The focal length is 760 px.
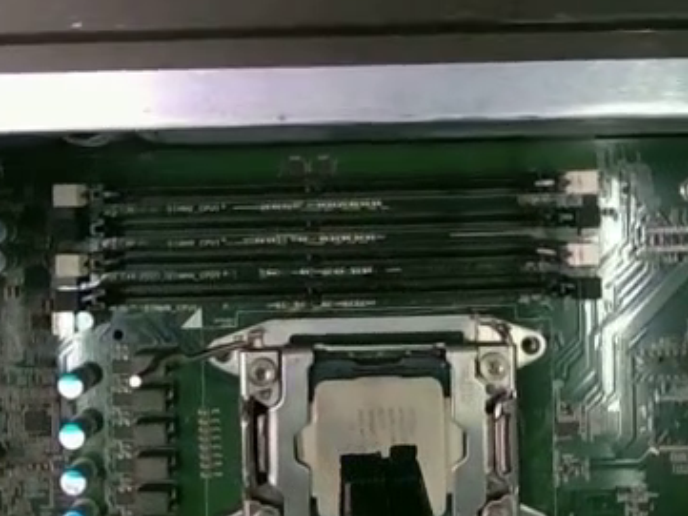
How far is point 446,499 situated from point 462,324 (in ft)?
0.169

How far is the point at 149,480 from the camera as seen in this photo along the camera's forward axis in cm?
23.6

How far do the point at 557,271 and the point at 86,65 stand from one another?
17.4 centimetres

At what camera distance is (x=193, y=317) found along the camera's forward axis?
23.4 cm

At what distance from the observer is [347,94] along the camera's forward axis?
8.2 cm

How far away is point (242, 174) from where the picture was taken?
22.9 centimetres

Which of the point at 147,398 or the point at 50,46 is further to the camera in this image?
the point at 147,398

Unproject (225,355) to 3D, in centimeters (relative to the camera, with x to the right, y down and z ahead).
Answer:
(-3.6, 2.9, 23.3)

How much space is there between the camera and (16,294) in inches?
9.12

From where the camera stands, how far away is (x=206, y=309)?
23.4 cm

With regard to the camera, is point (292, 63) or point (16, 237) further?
point (16, 237)

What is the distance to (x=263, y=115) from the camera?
3.23 inches

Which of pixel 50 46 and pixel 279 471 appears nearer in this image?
pixel 50 46

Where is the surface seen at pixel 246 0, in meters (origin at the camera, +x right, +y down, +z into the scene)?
(-0.011, -0.028, 0.080)

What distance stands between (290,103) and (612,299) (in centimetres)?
18.0

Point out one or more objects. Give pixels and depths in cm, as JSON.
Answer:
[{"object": "cpu cover", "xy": [260, 429], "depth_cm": 23.2}]

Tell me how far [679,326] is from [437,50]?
0.610ft

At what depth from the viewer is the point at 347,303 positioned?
234mm
